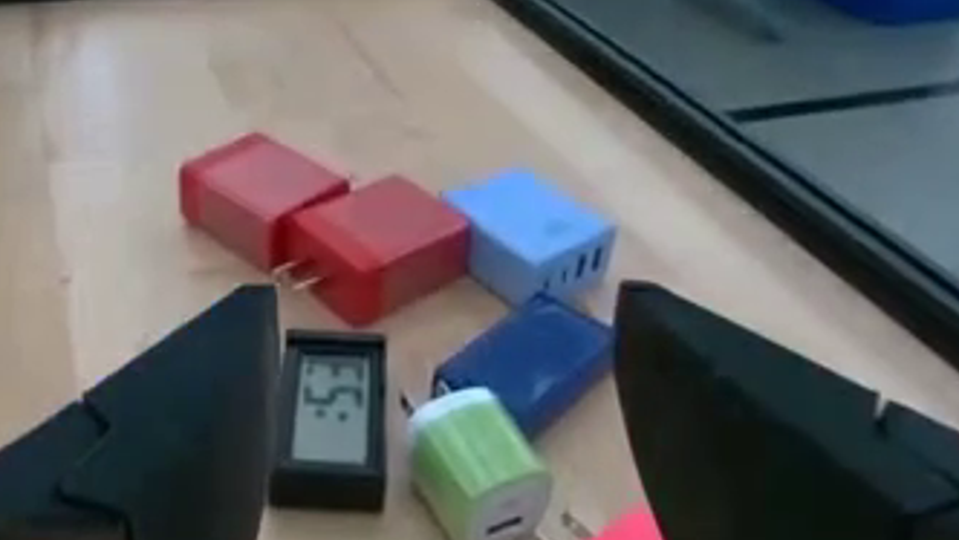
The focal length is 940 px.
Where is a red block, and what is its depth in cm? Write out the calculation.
Location: (379, 241)
Endpoints: (315, 277), (452, 209)
Size in the image = √((452 - 315)² + (277 - 209)²) = 153 px
Real size ≈ 5.9 cm
Depth = focal length × real size / size in the image = 940 × 5.9 / 153 = 36.2 cm
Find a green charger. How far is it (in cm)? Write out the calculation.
Location: (480, 475)
Endpoints: (427, 402), (522, 537)
Size in the image = √((522 - 427)² + (537 - 402)²) = 165 px
Real size ≈ 4.5 cm
Depth = focal length × real size / size in the image = 940 × 4.5 / 165 = 25.6 cm
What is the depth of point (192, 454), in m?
0.07
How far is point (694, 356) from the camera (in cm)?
8.5
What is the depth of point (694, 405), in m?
0.09
